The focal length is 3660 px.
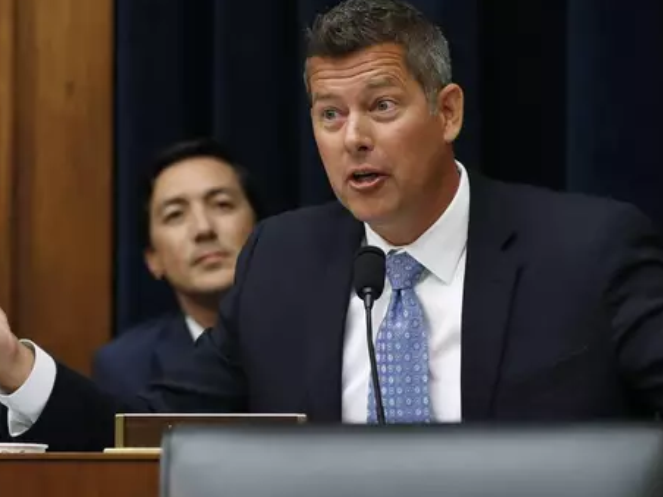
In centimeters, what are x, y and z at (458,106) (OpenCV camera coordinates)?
(19, -21, 549)

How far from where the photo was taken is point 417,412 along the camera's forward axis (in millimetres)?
4999

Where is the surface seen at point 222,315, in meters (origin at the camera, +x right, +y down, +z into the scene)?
(-0.17, 0.10, 5.56)

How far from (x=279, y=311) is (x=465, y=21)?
192 centimetres

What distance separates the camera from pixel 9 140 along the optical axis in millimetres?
7653

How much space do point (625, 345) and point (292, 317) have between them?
53 centimetres

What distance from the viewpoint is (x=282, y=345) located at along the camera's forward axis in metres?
5.33

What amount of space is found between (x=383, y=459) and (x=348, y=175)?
2796 mm

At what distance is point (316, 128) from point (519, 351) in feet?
1.45

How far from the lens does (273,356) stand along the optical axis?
5.32 m

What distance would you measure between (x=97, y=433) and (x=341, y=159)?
1.69 feet

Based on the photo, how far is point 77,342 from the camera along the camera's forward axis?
25.2ft

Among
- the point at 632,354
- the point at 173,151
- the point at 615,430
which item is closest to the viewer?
the point at 615,430

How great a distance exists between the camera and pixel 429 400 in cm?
504

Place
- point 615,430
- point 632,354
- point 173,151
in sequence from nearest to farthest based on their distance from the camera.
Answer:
point 615,430 → point 632,354 → point 173,151

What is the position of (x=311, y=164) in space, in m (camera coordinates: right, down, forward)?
(-0.04, -0.17, 7.36)

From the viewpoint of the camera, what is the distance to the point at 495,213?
5.39m

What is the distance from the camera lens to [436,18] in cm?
721

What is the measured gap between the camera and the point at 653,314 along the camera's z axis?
201 inches

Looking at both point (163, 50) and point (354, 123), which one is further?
point (163, 50)

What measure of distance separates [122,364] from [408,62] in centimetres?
199

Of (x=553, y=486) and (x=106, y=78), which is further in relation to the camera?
(x=106, y=78)

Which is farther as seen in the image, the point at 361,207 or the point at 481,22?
the point at 481,22
